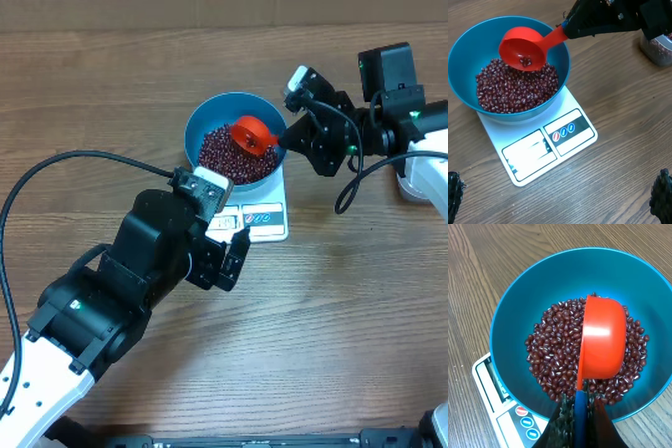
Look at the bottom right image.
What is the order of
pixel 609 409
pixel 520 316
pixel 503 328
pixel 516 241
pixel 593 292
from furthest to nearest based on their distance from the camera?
pixel 516 241
pixel 593 292
pixel 520 316
pixel 503 328
pixel 609 409

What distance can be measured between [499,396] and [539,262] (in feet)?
0.527

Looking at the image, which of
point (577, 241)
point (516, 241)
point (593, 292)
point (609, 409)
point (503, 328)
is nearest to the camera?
point (609, 409)

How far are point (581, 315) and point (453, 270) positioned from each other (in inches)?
10.68

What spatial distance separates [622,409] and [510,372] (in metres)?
0.100

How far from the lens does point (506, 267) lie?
35.7 cm

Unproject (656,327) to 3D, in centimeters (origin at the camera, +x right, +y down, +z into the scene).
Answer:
(9.8, -0.9, 19.6)

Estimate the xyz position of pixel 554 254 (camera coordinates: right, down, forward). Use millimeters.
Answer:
(-5, -82, 207)

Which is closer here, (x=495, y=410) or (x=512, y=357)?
(x=512, y=357)

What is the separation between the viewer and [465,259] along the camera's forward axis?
0.383 metres

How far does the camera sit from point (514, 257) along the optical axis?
0.362m

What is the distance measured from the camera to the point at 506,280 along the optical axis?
345 mm

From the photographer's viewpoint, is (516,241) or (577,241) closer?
(577,241)

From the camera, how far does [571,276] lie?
0.229 meters

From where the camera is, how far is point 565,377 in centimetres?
20.0

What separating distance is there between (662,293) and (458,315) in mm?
296

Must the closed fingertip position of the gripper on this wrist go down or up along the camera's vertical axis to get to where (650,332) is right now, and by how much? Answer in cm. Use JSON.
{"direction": "up", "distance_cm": 3.8}

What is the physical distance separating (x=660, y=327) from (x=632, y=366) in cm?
4.9

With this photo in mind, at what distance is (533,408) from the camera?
0.157 metres

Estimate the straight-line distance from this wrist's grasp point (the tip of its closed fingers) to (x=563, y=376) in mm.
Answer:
107

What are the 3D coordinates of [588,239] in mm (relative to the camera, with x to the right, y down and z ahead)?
(50, -170, 348)

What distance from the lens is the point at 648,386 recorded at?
170 millimetres

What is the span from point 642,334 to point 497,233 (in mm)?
337

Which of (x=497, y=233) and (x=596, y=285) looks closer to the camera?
(x=596, y=285)

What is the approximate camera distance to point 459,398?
281 millimetres

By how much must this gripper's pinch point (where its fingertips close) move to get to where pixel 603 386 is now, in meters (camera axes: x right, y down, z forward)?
(0.030, 0.014, 0.099)

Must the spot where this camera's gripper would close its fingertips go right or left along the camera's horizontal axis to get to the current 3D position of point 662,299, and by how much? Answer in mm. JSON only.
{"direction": "right", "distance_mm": 83}
